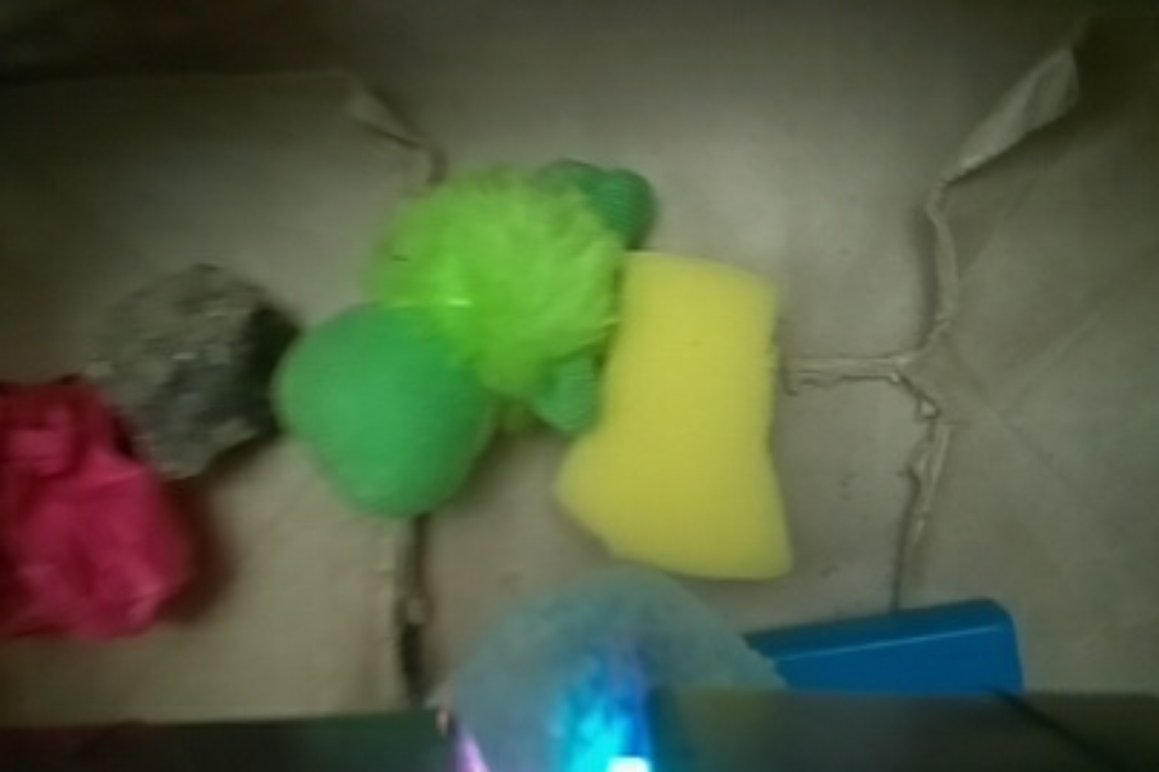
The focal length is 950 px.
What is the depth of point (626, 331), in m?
0.157
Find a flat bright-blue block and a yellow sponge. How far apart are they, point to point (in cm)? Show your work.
Flat bright-blue block: pixel (899, 644), depth ≈ 17.4 cm
Yellow sponge: pixel (675, 420), depth ≈ 16.0 cm
Difference in the image plane ≈ 6.0 cm
Depth difference = 17.4 − 16.0 = 1.4 cm
Total distance = √(difference in the image plane² + depth difference²) = √(6.0² + 1.4²) = 6.2 cm
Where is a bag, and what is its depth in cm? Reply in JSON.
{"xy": [1082, 403], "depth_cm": 17.8}
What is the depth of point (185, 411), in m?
0.163
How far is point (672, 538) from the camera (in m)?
0.164
